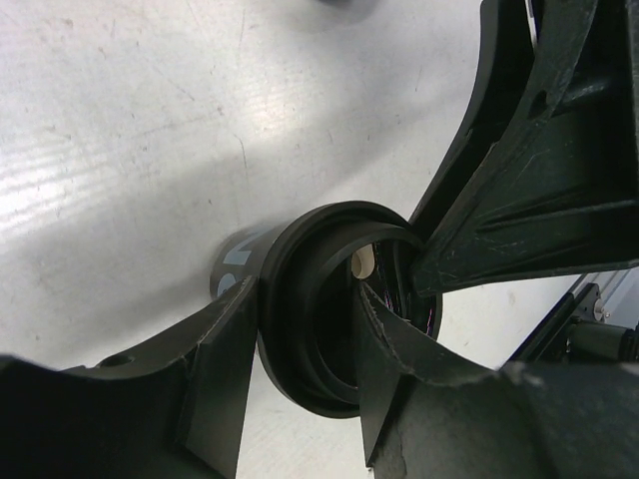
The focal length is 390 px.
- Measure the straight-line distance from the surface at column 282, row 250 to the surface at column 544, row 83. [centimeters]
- About 10.1 cm, straight-line.
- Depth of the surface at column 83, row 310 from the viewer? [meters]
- Depth: 0.190 m.
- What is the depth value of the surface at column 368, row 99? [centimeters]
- Around 29.4 cm.
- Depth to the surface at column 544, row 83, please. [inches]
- 4.7 in.
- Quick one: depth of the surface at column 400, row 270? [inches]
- Roughly 6.4 in.
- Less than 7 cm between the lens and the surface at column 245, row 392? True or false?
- false
